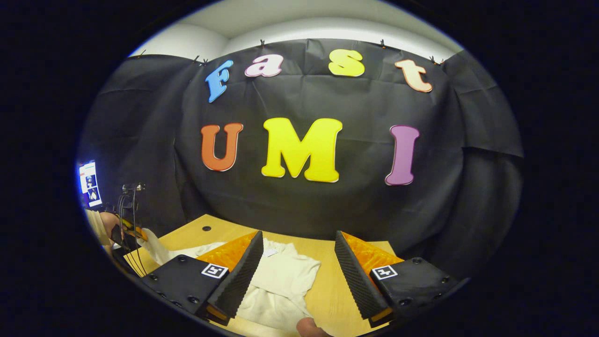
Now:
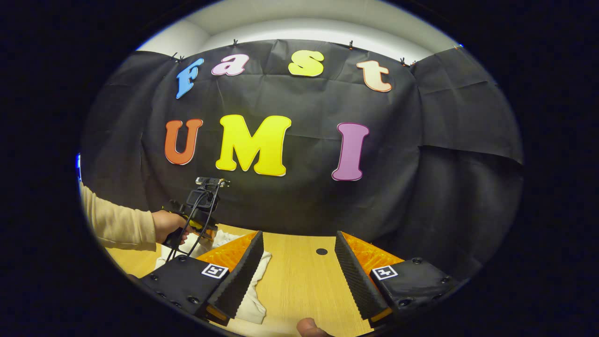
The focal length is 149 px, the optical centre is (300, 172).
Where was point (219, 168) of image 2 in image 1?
[266, 175]
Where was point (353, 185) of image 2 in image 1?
[404, 189]
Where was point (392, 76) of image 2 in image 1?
[429, 76]
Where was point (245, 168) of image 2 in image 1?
[295, 175]
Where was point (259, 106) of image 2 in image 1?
[305, 108]
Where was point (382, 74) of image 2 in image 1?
[420, 73]
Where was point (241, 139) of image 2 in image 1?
[289, 143]
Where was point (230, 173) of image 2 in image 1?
[278, 180]
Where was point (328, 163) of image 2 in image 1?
[381, 167]
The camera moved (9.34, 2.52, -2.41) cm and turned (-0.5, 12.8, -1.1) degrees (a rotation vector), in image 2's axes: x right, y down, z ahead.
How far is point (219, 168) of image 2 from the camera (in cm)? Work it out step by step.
In image 1: (266, 175)
Lens distortion: too large to triangulate
Depth ≈ 69.1 cm
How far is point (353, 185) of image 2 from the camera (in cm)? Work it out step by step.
In image 1: (404, 189)
Lens distortion: too large to triangulate
Depth ≈ 71.5 cm
